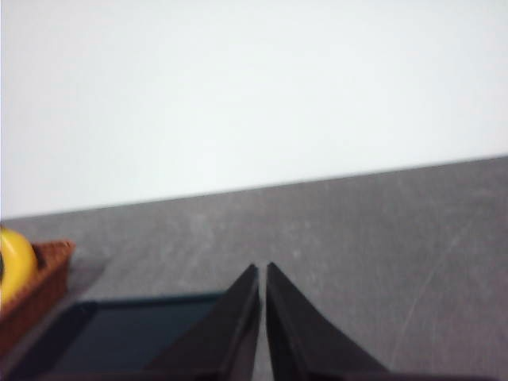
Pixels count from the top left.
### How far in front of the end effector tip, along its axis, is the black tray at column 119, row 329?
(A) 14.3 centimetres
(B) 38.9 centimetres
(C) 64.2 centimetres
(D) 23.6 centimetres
D

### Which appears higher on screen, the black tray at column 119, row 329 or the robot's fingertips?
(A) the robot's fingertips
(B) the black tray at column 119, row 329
A

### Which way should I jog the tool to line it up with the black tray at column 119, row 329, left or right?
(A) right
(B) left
B

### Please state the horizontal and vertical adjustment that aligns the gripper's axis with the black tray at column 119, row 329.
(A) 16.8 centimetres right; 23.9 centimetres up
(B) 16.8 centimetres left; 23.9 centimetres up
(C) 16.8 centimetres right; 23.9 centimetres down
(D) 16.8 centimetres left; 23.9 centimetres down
D

